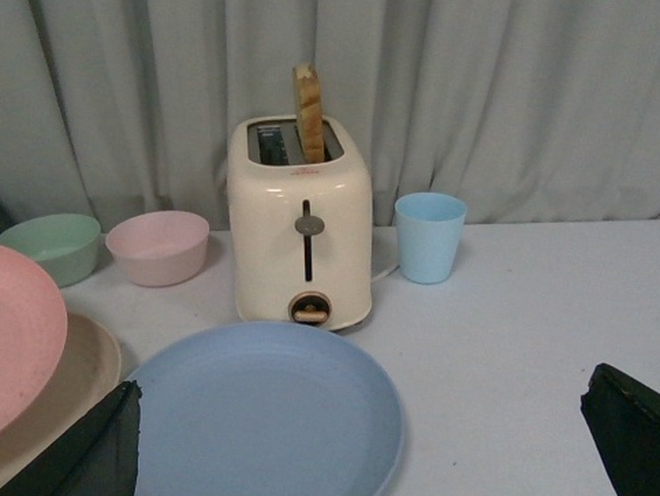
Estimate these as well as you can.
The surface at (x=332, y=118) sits 619 millimeters from the camera.
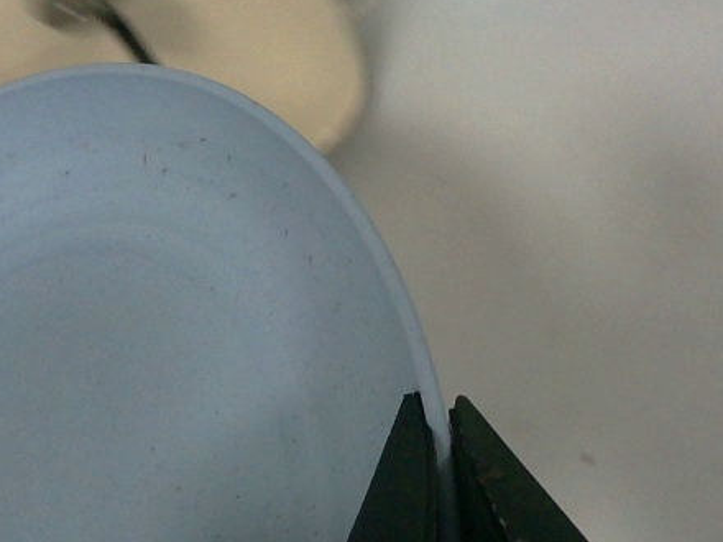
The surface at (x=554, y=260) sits 250 millimeters from the camera.
